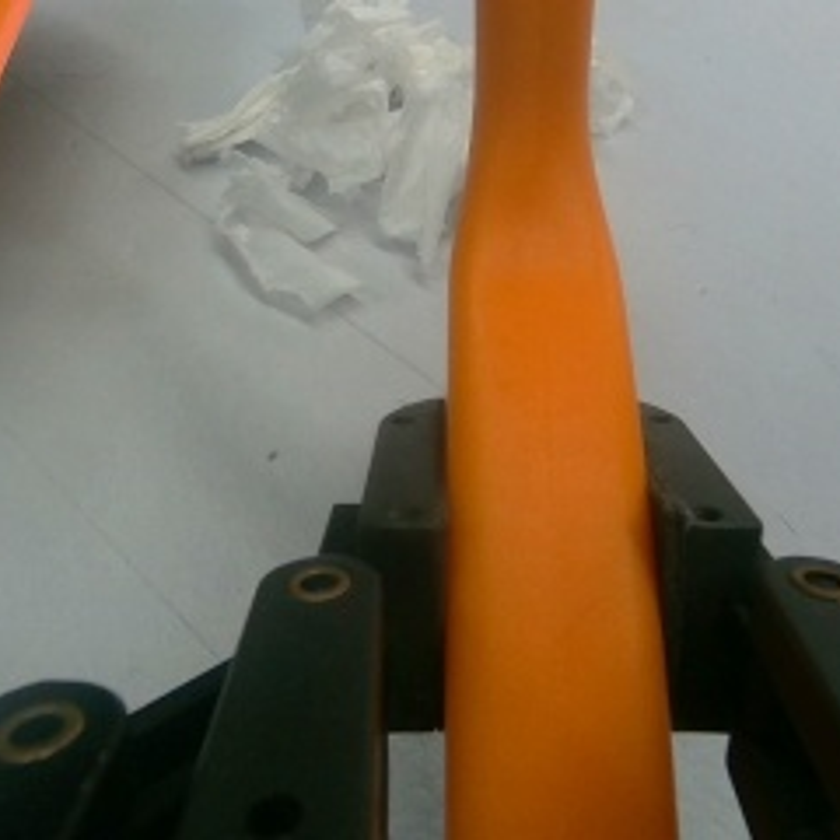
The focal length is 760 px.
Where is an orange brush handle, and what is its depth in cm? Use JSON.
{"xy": [558, 708], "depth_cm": 7.3}
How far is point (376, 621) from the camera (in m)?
0.067
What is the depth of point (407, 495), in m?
0.083
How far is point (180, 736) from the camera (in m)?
0.065
